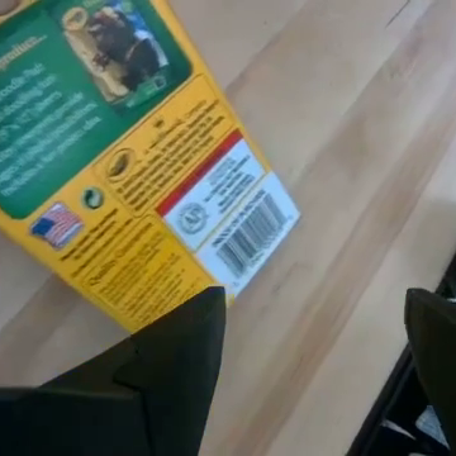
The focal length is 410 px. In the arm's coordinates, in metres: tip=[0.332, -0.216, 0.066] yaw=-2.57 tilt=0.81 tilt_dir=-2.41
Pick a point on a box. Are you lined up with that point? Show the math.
Box: at (53, 105)
Where the gripper would land, going straight down: (226, 271)
Gap right in the image ≈ -0.045 m
Gap up in the image ≈ 0.050 m
Image right, in the arm's axes = (cos(yaw), sin(yaw)) = (cos(-2.57), sin(-2.57)) = (-0.841, -0.541)
Image up, in the arm's axes = (-sin(yaw), cos(yaw)) = (0.541, -0.841)
Move = gap right * image right + gap up * image up = -0.045 * (-0.841, -0.541) + 0.050 * (0.541, -0.841) = (0.065, -0.018) m
Target = tip + move = (0.332, -0.216) + (0.065, -0.018) = (0.397, -0.234) m
Length of the move = sqrt(0.065^2 + (-0.018)^2) = 0.067 m
Lined up (within 0.02 m)? 0.067 >= 0.02, so no
